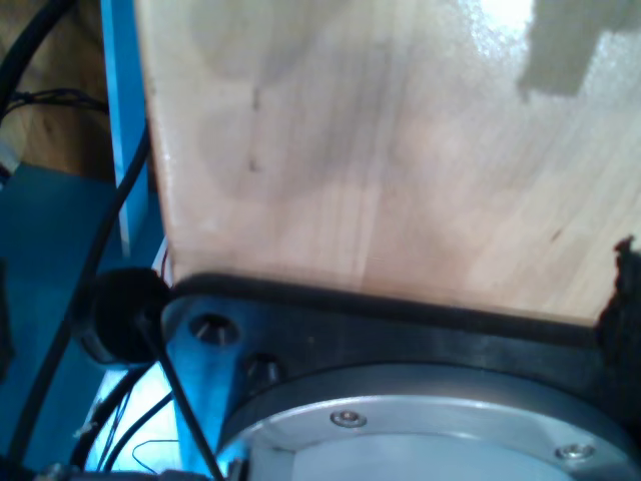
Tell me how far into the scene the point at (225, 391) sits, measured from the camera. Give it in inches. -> About 6.3 in.
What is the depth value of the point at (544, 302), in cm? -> About 13.4 cm.
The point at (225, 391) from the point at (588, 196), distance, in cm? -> About 9.9 cm.
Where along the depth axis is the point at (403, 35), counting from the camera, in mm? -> About 96 mm.
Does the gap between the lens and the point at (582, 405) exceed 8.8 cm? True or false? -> True.
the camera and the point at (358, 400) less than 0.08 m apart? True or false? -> False.
